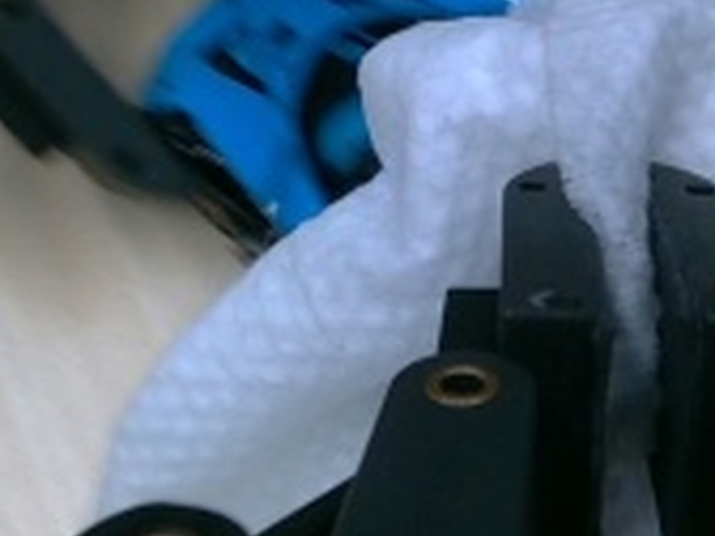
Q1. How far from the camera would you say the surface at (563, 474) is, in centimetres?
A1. Roughly 7.1 centimetres.

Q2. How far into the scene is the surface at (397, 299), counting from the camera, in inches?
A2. The surface at (397, 299) sits about 3.7 inches away.

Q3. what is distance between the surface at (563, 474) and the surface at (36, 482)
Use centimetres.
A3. About 9.6 centimetres.

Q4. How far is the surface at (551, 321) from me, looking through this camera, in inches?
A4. That's 2.7 inches.

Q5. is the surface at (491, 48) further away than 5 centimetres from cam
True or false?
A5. True.

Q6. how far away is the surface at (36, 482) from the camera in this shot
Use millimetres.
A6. It's roughly 145 millimetres from the lens.

